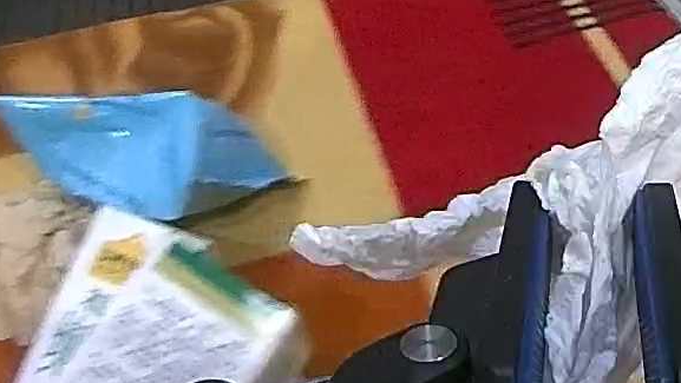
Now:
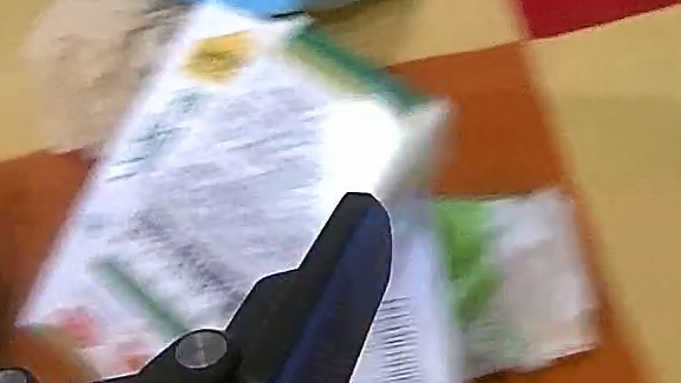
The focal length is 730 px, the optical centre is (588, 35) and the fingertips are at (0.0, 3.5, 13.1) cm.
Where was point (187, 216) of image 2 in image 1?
out of view
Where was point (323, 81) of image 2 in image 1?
[193, 295]
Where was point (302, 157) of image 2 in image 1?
[180, 360]
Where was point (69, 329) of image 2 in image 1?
out of view
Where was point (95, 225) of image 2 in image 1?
out of view
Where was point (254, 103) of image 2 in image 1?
[143, 310]
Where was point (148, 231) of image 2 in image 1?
out of view
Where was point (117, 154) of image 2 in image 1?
[39, 347]
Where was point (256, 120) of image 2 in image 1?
[145, 327]
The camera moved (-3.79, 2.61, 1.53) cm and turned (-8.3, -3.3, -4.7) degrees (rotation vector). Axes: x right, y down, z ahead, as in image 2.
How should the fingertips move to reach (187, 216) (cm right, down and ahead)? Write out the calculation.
In image 1: out of view, so can't triangulate
Estimated depth ≈ 14.2 cm
Right of the camera ≈ -9.0 cm
Down from the camera ≈ 4.1 cm
From the fingertips = (right, down, depth) - fingertips = (-9.0, 4.1, 14.2) - (0.0, 3.5, 13.1) = (-9.0, 0.6, 1.1) cm
If I closed now, would that point be between the fingertips? no
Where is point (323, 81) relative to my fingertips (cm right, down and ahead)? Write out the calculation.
In image 1: (193, 295)
Lens distortion: too large to triangulate
Estimated depth ≈ 16.9 cm
Right of the camera ≈ -6.4 cm
Down from the camera ≈ 1.1 cm
From the fingertips = (right, down, depth) - fingertips = (-6.4, 1.1, 16.9) - (0.0, 3.5, 13.1) = (-6.4, -2.4, 3.8) cm
If I closed now, would that point be between the fingertips? no
